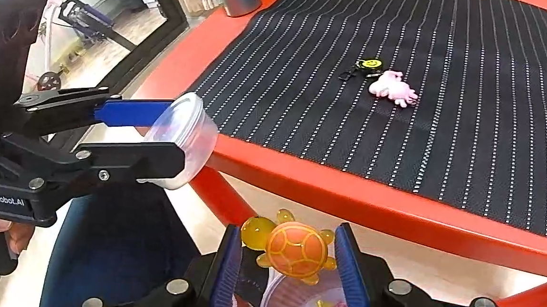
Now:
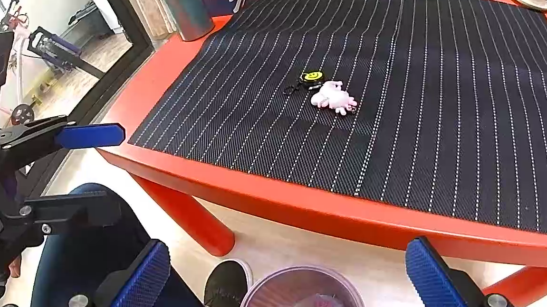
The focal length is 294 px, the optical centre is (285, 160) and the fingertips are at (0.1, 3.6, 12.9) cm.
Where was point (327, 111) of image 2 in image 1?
[385, 102]
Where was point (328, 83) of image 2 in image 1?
[388, 72]
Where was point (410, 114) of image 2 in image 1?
[468, 114]
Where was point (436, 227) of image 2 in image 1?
[489, 232]
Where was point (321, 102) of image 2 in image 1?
[381, 91]
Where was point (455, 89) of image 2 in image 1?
[510, 94]
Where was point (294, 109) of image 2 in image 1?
[351, 96]
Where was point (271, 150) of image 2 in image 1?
[326, 137]
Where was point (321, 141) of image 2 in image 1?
[379, 132]
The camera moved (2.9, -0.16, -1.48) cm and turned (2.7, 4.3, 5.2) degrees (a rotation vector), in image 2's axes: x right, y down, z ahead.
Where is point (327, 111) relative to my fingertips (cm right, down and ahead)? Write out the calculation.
In image 1: (385, 102)
Lens distortion: too large to triangulate
Estimated depth ≈ 29.2 cm
Right of the camera ≈ 4.3 cm
Down from the camera ≈ -5.0 cm
From the fingertips = (right, down, depth) − fingertips = (4.3, -5.0, 29.2) − (0.1, 3.6, 12.9) = (4.2, -8.6, 16.3) cm
Between the fingers? no
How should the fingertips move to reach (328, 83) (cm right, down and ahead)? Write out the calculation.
In image 1: (388, 72)
Lens distortion: too large to triangulate
Estimated depth ≈ 29.3 cm
Right of the camera ≈ 4.5 cm
Down from the camera ≈ -8.0 cm
From the fingertips = (right, down, depth) − fingertips = (4.5, -8.0, 29.3) − (0.1, 3.6, 12.9) = (4.4, -11.6, 16.4) cm
Between the fingers? no
